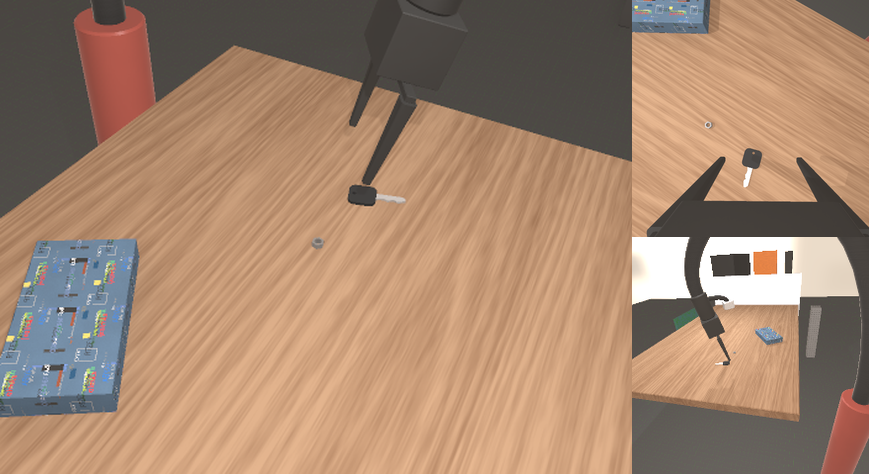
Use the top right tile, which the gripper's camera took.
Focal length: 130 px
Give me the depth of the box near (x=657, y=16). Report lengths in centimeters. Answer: Somewhere near 21.7 centimeters.
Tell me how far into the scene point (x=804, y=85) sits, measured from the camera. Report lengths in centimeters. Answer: That's 21.3 centimeters.
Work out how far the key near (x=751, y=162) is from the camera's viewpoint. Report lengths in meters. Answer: Its depth is about 0.201 meters.
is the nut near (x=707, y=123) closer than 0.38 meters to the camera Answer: Yep.
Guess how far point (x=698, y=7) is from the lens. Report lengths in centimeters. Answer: It's about 21.5 centimeters away.
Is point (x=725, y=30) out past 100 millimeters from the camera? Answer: Yep.
